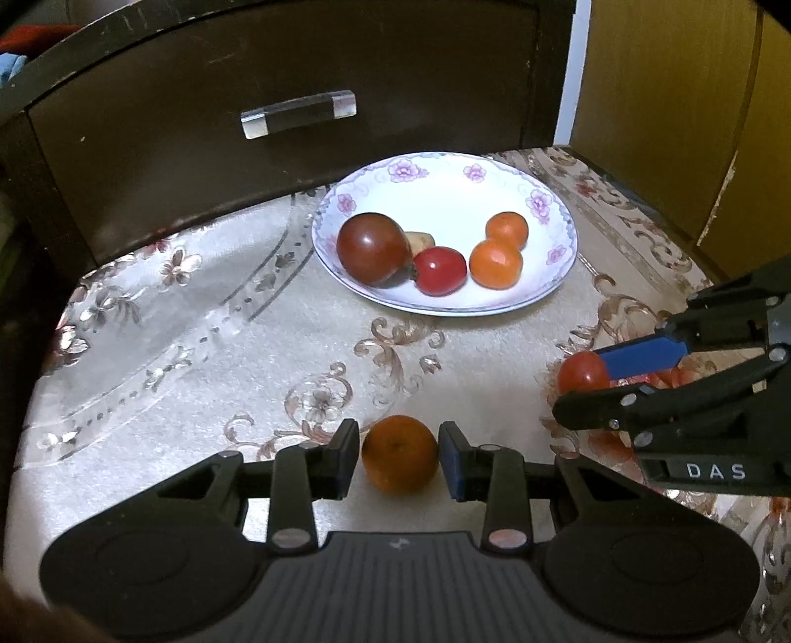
Query: bigger irl: the small red tomato at (x=440, y=268) or the dark tomato at (x=372, y=244)?
Result: The dark tomato
Query: Please state how far the dark tomato at (x=372, y=244) has to travel left/right, up/down and forward/back, in directions relative to the camera, to get to the small red tomato at (x=440, y=268).
Result: 3.9 cm right; 1.1 cm down; 1.2 cm forward
Query: Where the small red tomato at (x=440, y=268) currently is, that's where the flowered plate at (x=446, y=195) should go; what's the move in the camera's left/right, up/down and forward/back directions?
Result: 1.5 cm left; 7.8 cm down; 7.4 cm back
